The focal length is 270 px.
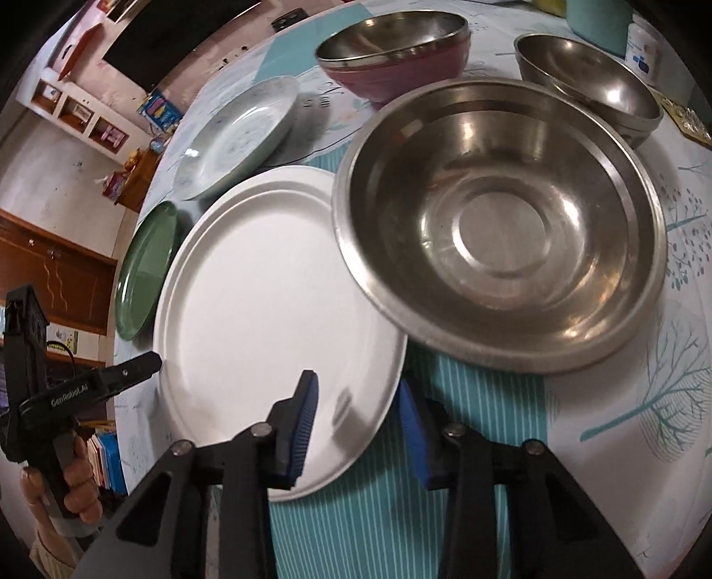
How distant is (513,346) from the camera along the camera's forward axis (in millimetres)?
85

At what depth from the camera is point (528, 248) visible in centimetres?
11.7

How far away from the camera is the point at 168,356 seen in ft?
0.651

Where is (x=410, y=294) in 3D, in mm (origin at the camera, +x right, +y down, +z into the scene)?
(21, -5, 109)

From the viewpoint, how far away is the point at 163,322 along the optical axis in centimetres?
20.3

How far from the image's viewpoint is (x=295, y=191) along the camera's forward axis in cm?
16.5

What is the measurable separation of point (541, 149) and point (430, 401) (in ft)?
0.455

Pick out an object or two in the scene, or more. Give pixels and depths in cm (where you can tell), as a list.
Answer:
- small steel bowl (588, 80)
- teal runner (401, 512): 11.7 cm
- big steel bowl (499, 223): 12.4 cm
- pink bowl (396, 54)

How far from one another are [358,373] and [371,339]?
1.8 centimetres

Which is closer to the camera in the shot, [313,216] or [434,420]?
[434,420]

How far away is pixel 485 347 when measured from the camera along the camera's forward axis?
3.33 inches

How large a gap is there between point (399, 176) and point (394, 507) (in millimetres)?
178

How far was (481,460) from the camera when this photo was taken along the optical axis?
6.2 cm

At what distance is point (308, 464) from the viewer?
0.127 m

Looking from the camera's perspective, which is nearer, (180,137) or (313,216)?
(313,216)

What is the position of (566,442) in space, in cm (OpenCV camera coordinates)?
(10.5, 6.8, 9.4)

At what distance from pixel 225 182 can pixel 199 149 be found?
142 millimetres

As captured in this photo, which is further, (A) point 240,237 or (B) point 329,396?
(A) point 240,237
